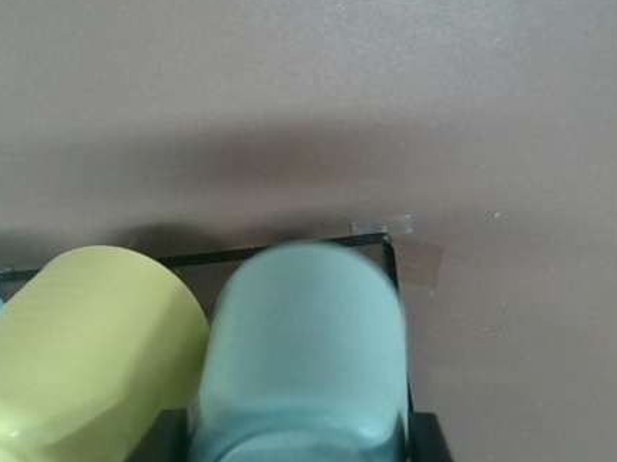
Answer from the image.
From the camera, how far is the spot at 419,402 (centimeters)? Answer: Approx. 30.8 centimetres
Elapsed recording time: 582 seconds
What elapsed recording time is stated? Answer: The stated elapsed recording time is 582 seconds.
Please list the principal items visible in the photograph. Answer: Two cups, a black frame, clear tape
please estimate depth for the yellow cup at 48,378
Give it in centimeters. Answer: Approx. 14.7 centimetres
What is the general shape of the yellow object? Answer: Roughly cylindrical
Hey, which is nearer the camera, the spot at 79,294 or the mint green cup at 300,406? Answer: The mint green cup at 300,406
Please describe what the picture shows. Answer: The picture shows a yellow cup and a mint green cup beside each other over a black-edged frame on a plain brownish-grey surface.
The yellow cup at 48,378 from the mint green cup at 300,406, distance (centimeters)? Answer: Approx. 6.8 centimetres
